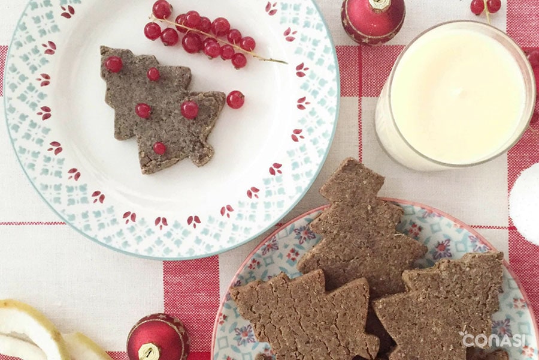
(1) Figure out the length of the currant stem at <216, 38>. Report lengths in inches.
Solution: 3.3 inches
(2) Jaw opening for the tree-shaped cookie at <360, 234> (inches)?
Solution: 3.1 inches
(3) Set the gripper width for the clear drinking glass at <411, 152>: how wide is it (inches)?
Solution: 3.0 inches
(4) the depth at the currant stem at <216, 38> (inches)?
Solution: 17.8 inches
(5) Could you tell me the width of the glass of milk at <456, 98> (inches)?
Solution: 3.1 inches
